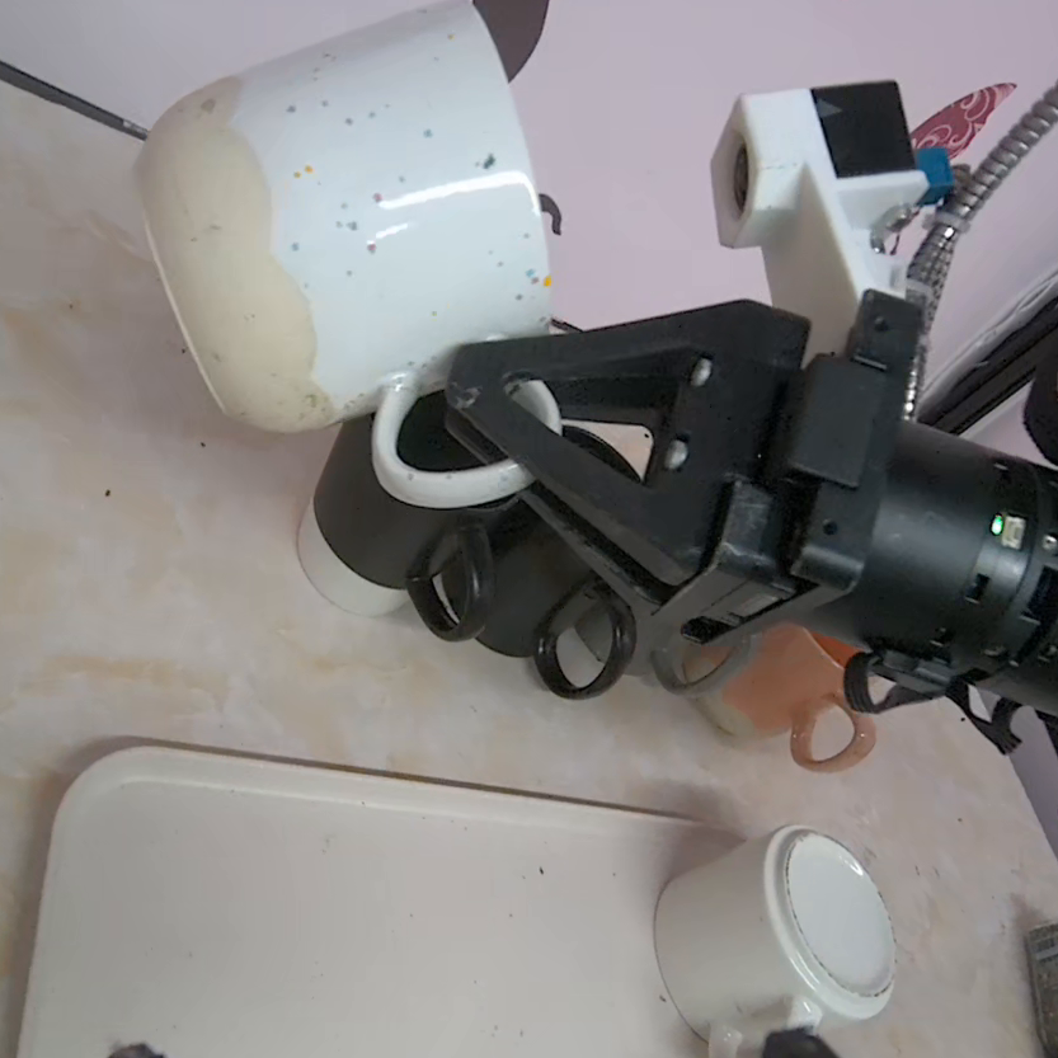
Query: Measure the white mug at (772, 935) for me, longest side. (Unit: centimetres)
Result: I make the white mug at (772, 935) about 10.8 cm.
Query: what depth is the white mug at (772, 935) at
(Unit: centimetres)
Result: Approximately 37.3 cm.
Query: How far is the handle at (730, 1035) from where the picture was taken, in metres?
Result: Approximately 0.397 m.
